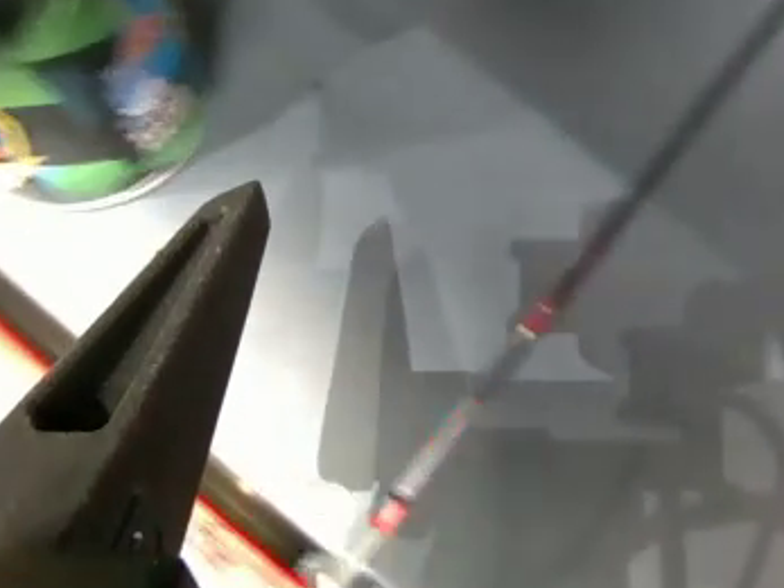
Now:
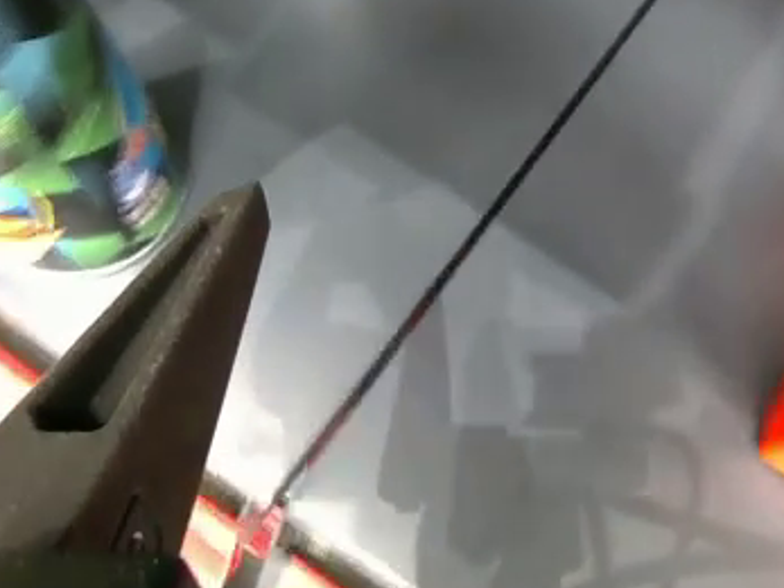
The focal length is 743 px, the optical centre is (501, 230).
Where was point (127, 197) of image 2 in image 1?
[131, 110]
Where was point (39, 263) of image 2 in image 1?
[18, 191]
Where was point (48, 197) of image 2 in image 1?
[14, 113]
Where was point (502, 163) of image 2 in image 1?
[645, 115]
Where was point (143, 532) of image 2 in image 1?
on the gripper
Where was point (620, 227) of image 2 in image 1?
out of view
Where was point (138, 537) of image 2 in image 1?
on the gripper
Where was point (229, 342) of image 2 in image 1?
on the gripper
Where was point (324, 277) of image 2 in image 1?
[394, 249]
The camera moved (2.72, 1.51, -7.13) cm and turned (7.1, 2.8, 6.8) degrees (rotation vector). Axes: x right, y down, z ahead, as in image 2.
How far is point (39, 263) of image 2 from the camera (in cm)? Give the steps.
Same point in image 1: (18, 191)
Lens distortion: small
Corrected for the turn = (18, 191) rotated by (-7.1, -2.8, -6.8) degrees = (-34, 345)
Disparity in y = 345 - 263 = 82 px
Pixels from centre = 345 - 230 = 115 px
Depth = (focal length × move down - pixels from centre × move ahead) / disparity = (743 × 1.51 - 115 × (-7.13)) / 82 = (1121.93 - (-819.95)) / 82 = 1941.88 / 82 = 23.7 cm
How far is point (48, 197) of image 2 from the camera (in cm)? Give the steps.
Same point in image 1: (14, 113)
Lens distortion: small
Corrected for the turn = (14, 113) rotated by (-7.1, -2.8, -6.8) degrees = (-41, 265)
Disparity in x = -41 - 48 = -89 px
Pixels from centre = -41 - 501 = -542 px
Depth = (focal length × move right - pixels from centre × move ahead) / disparity = (743 × 2.72 - (-542) × (-7.13)) / (-89) = (2020.96 - 3864.46) / (-89) = -1843.5 / (-89) = 20.7 cm
